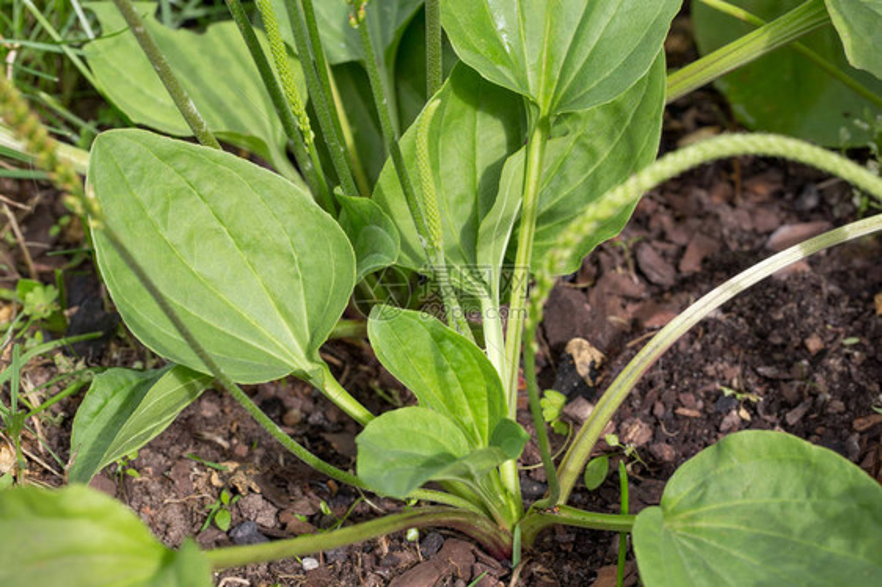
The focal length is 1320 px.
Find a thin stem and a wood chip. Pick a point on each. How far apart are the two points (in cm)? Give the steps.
Thin stem: pixel (521, 280), depth ~ 44.3 cm
Wood chip: pixel (796, 234), depth ~ 54.4 cm
Offset across the image ~ 12.1 cm
Depth offset = 54.4 - 44.3 = 10.1 cm
Straight-line distance = sqrt(offset across the image**2 + depth offset**2) = sqrt(12.1**2 + 10.1**2) = 15.8 cm
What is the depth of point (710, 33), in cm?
57.3
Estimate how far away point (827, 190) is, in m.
0.56
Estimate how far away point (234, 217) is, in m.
0.43
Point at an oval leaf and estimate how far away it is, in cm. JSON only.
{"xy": [220, 256], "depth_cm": 42.8}
